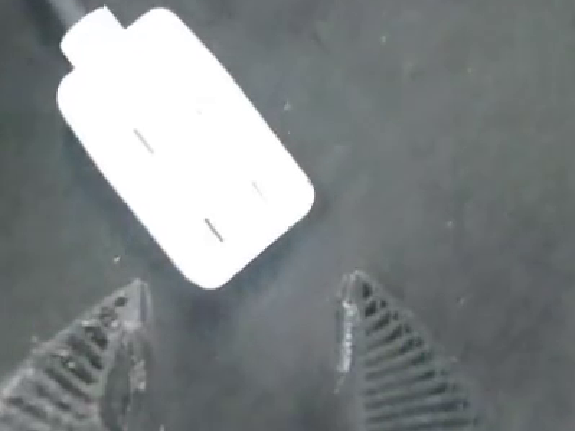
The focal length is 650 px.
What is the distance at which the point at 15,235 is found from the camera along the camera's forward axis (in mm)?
132

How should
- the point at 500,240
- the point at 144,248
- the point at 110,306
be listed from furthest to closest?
the point at 500,240, the point at 144,248, the point at 110,306

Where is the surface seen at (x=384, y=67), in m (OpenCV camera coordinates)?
(0.022, -0.034, 0.154)

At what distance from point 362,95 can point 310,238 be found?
0.114 feet

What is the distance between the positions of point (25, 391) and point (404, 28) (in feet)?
0.373

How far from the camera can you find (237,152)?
0.438 ft

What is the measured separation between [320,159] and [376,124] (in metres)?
0.016

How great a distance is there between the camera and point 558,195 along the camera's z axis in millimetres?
166

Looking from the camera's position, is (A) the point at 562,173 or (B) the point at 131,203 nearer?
(B) the point at 131,203

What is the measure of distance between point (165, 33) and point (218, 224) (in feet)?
0.130

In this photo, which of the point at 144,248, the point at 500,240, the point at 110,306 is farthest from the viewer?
the point at 500,240

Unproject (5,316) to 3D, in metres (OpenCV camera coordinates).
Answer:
(-0.059, 0.021, 0.131)

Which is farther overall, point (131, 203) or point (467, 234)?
point (467, 234)

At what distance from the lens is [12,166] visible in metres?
0.132

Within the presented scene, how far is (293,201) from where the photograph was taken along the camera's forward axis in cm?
13.7

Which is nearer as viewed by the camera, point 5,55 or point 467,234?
point 5,55

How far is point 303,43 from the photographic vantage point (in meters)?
0.149

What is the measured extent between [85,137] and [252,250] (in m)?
0.041

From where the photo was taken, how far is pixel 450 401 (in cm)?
10.0

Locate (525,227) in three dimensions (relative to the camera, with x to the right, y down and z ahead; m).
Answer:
(0.056, 0.003, 0.164)

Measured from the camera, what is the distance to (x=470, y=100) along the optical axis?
160mm

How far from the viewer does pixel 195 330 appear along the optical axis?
14.3 cm
